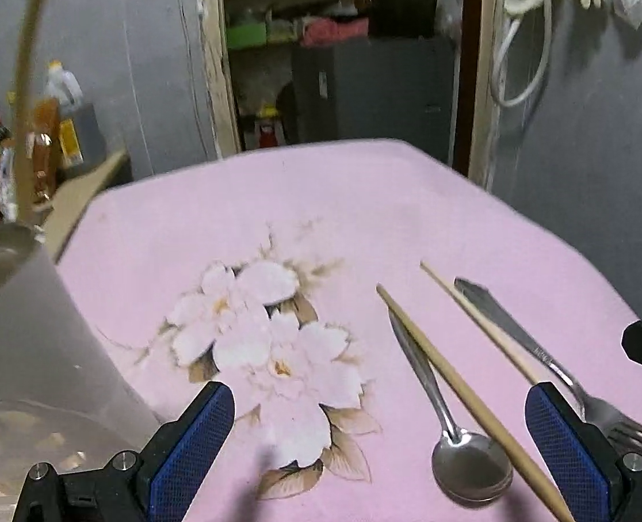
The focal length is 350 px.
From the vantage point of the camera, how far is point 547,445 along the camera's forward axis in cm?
7.5

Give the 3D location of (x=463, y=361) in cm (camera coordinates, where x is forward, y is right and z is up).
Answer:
(18.1, 7.9, -5.6)

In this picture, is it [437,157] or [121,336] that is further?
[437,157]

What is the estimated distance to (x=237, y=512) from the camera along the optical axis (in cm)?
12.6

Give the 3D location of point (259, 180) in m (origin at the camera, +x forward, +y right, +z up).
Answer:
(0.397, -0.073, 0.092)

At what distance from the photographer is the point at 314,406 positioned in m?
0.170

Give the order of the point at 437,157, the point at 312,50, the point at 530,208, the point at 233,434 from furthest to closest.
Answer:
1. the point at 437,157
2. the point at 312,50
3. the point at 530,208
4. the point at 233,434

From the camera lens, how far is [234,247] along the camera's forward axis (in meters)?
0.294

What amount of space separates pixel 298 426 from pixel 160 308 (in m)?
0.145

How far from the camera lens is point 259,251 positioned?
285 millimetres

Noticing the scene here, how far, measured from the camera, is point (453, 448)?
0.141 meters

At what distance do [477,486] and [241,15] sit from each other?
80.48 inches

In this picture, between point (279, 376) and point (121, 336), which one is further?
point (121, 336)

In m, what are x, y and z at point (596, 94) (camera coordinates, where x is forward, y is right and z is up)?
(0.583, 0.632, 0.424)

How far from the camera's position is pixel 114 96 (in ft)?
1.970

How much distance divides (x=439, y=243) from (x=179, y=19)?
2.266 feet

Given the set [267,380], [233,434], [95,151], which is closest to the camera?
[233,434]

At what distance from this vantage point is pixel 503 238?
0.268m

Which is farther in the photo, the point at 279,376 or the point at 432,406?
the point at 279,376

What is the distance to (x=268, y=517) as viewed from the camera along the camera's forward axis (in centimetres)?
12.4

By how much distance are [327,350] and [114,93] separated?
0.729 metres

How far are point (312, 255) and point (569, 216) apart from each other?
0.859 m

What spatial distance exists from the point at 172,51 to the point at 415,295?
70.1 centimetres
